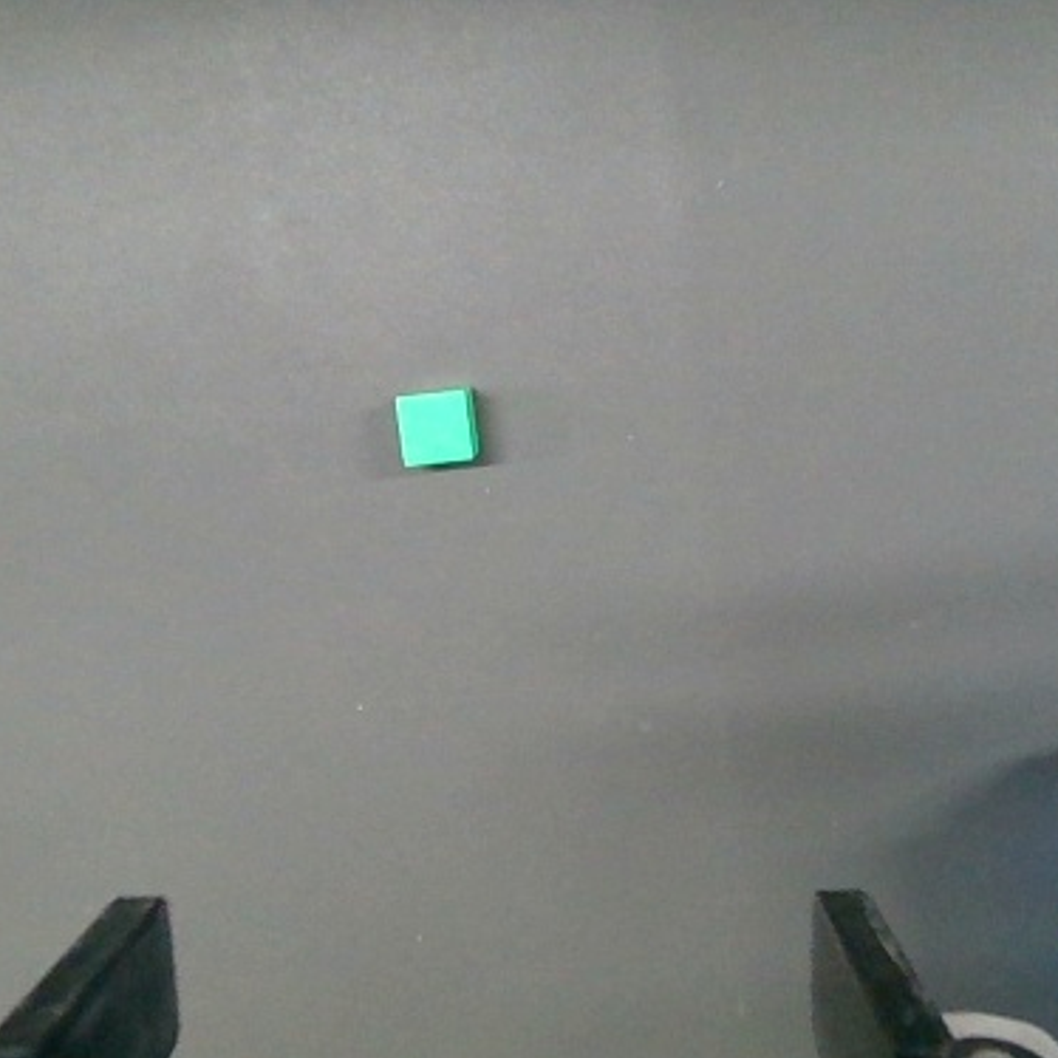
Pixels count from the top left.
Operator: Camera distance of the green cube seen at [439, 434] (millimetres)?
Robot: Around 551 mm
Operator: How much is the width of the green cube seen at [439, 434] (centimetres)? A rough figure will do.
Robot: Around 4 cm
